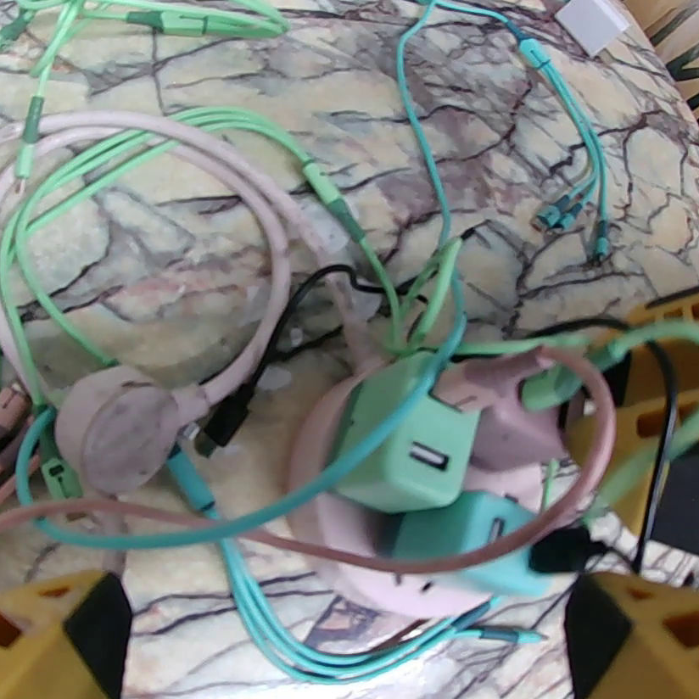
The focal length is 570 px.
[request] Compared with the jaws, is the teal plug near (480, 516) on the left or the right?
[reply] right
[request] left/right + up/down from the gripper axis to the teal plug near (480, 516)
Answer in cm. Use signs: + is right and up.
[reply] (4.6, -3.9)
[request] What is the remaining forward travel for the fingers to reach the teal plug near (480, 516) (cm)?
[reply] 5.3
